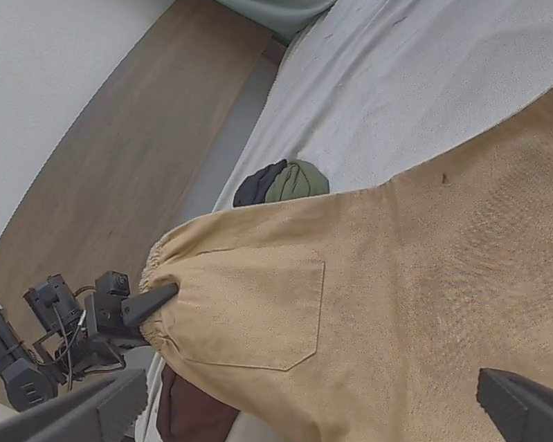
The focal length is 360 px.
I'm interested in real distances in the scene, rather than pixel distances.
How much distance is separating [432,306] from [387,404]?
3.08 inches

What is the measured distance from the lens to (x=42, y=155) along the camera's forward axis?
0.913 meters

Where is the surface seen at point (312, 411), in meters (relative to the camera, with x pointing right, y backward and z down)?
(0.025, -0.250, 0.141)

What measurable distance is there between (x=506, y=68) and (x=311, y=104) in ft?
1.531

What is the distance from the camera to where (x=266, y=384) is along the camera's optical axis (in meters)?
0.269

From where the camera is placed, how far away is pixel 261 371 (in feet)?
0.903

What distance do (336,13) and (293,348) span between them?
102.7 cm

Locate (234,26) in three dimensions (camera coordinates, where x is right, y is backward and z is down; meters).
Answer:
(-0.171, -1.271, -0.744)

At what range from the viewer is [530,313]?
0.594 feet

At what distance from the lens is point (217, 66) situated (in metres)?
1.203

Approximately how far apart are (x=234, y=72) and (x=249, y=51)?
0.423 ft

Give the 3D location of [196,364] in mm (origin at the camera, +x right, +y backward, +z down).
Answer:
(-70, -299, 123)

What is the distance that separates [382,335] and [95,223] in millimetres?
872

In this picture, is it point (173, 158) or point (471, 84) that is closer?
point (471, 84)

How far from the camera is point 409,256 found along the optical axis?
0.278m

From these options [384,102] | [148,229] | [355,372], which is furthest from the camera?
[148,229]

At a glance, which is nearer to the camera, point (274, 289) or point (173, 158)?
point (274, 289)

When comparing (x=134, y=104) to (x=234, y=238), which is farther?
(x=134, y=104)

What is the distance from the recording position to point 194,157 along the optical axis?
1089 millimetres

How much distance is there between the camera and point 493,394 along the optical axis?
0.269 ft

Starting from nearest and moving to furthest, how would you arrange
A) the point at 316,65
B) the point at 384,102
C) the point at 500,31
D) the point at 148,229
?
the point at 500,31 < the point at 384,102 < the point at 316,65 < the point at 148,229

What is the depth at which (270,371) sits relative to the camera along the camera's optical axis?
0.273m

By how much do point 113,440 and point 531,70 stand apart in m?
0.360
